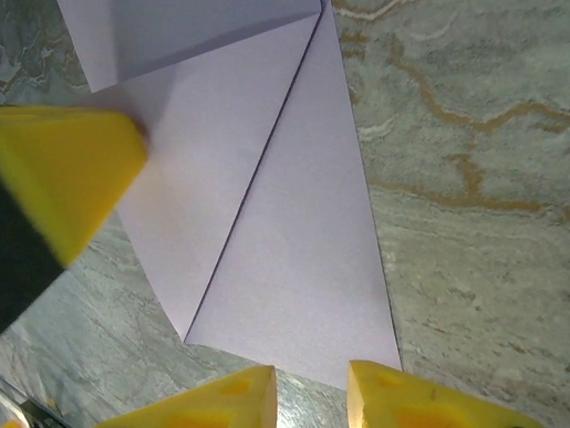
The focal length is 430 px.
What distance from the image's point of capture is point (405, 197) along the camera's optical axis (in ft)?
0.291

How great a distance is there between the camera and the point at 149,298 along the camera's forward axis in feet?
0.615

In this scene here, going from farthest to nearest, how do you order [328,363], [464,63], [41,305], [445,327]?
[41,305] > [328,363] > [445,327] > [464,63]

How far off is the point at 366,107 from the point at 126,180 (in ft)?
0.227

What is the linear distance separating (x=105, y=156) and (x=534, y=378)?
0.112 meters

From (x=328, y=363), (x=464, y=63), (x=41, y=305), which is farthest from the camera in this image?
(x=41, y=305)

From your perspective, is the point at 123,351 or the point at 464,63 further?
the point at 123,351

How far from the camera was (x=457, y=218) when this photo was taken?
0.083 meters

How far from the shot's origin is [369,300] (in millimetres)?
106

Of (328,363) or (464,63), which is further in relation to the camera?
(328,363)

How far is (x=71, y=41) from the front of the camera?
0.153 m

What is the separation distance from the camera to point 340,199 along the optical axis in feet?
0.329

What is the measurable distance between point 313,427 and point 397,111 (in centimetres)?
10.9

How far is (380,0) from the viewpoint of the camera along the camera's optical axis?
0.078 meters

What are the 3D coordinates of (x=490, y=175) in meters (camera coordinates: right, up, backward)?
(0.037, 0.007, -0.076)

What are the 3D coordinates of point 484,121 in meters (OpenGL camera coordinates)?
(0.035, 0.016, -0.073)

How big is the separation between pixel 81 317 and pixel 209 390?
21.3 centimetres

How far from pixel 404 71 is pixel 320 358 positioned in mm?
85

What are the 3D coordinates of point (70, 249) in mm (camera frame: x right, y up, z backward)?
(-50, -8, -104)

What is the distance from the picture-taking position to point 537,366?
82 mm

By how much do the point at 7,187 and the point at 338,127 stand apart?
2.80 inches

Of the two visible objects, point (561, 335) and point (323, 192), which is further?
point (323, 192)

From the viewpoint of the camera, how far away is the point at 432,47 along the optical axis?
0.075 metres
